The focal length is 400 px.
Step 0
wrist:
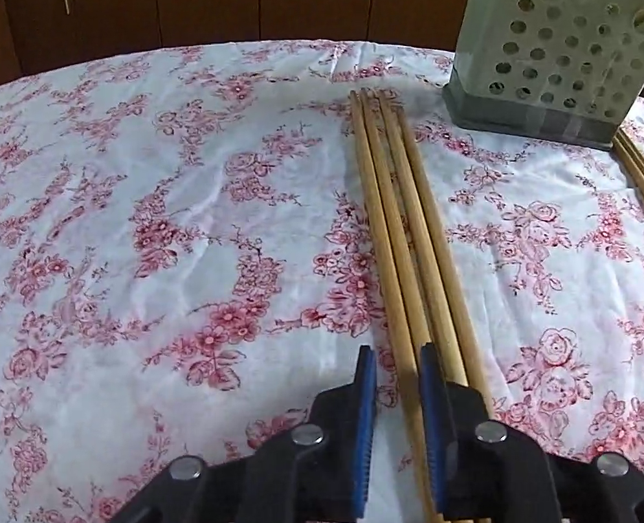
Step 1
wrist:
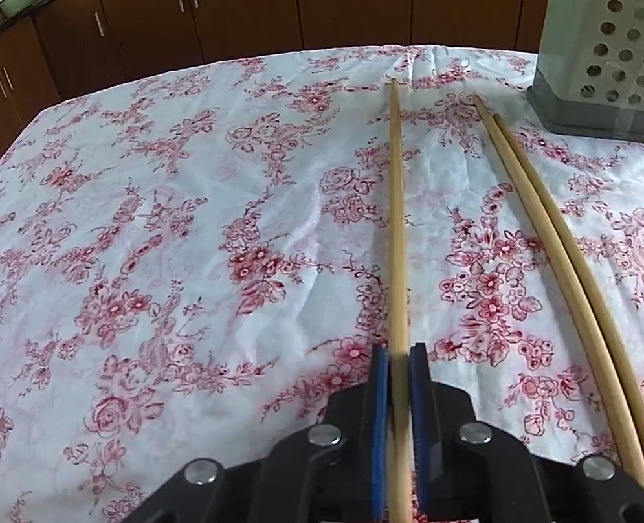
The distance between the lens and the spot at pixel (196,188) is 20.4 centimeters.
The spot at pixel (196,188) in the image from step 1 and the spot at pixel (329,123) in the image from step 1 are 8.6 centimeters apart.
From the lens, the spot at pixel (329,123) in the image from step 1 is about 22.7 centimeters away.
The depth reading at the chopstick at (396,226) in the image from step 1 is 16.4 centimeters.
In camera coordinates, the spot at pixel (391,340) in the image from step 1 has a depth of 13.1 centimeters.
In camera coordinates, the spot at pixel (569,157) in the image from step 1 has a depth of 18.7 centimeters.
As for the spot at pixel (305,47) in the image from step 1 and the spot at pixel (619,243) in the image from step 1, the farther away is the spot at pixel (305,47) in the image from step 1.
